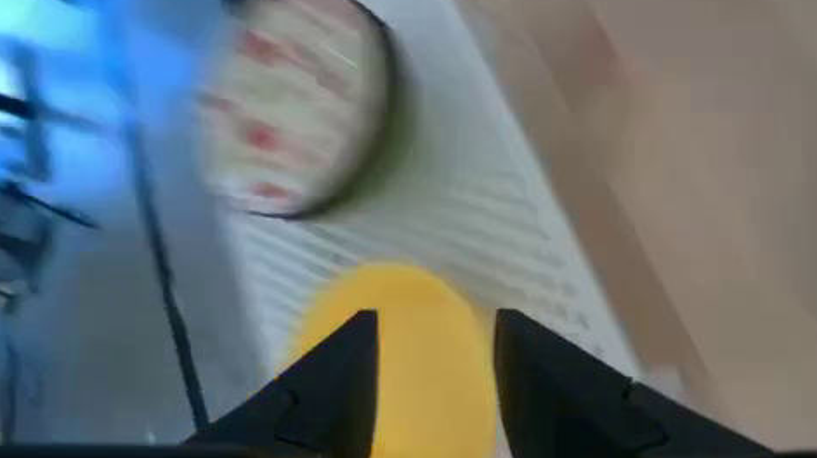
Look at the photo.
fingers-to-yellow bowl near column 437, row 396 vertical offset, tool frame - down: 10.7cm
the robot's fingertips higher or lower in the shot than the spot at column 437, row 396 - higher
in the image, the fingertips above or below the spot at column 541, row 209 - below
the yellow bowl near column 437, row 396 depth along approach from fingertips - 12.8cm
